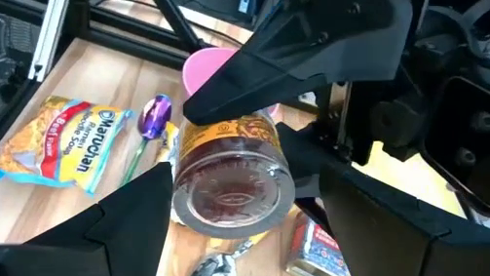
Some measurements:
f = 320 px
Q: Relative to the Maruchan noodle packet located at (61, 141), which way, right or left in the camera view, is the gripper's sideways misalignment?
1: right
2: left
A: 1
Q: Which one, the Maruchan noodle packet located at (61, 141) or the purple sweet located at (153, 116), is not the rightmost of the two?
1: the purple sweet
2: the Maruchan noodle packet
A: 2
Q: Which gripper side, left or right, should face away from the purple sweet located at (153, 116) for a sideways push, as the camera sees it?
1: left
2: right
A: 2
